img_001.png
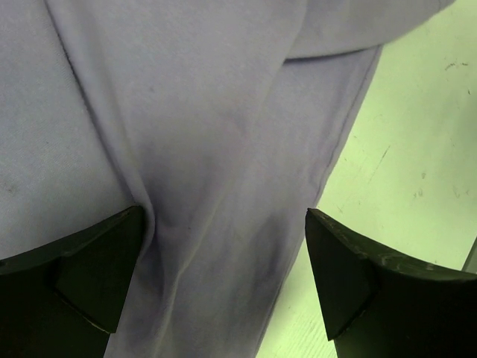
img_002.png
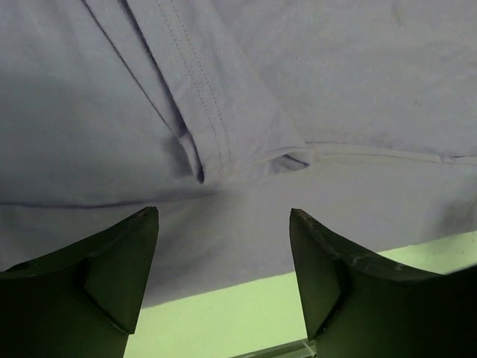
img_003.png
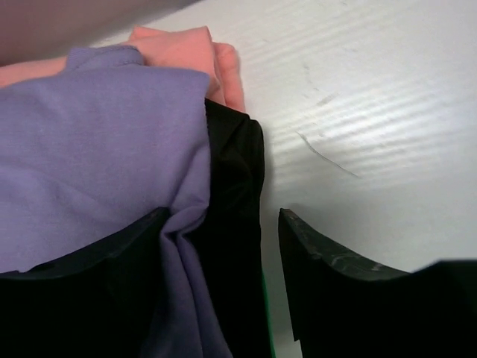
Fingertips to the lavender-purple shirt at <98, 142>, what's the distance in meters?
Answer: About 0.069 m
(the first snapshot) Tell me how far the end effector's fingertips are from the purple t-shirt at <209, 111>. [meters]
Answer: About 0.057 m
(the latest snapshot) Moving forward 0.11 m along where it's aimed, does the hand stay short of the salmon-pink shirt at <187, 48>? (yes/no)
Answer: No
